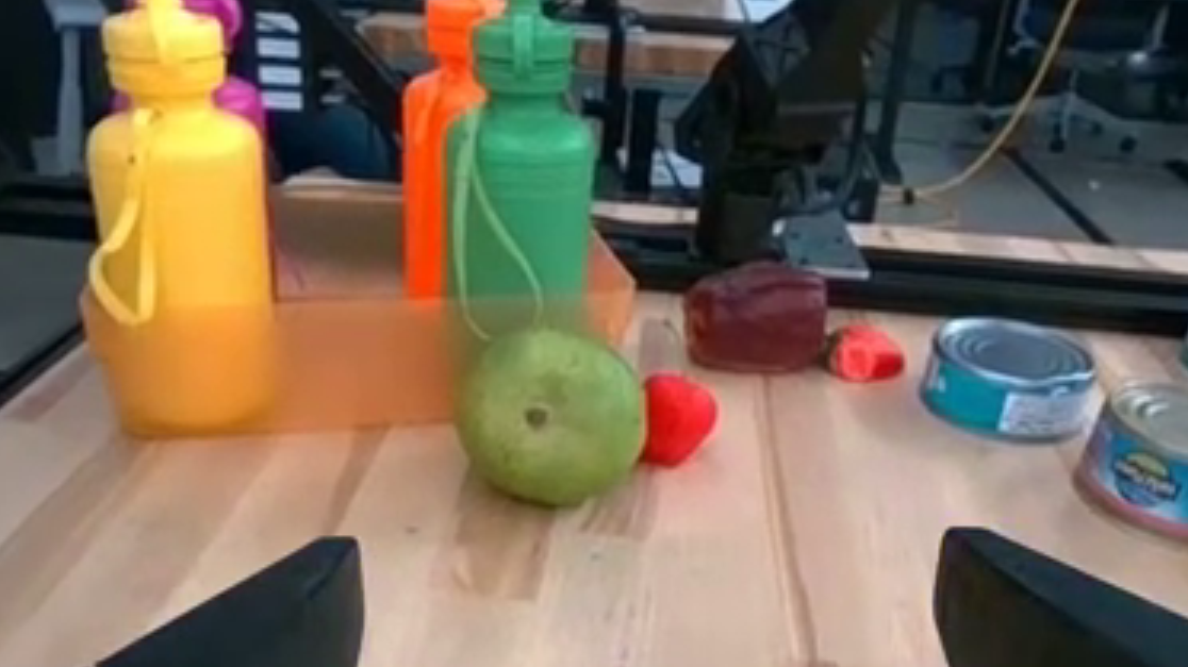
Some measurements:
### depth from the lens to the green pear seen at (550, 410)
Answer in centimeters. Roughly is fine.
41 cm

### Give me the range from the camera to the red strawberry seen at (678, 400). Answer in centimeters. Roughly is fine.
48 cm

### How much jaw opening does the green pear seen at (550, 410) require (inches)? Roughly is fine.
3 in

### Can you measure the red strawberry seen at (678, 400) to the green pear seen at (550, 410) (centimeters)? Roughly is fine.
9 cm

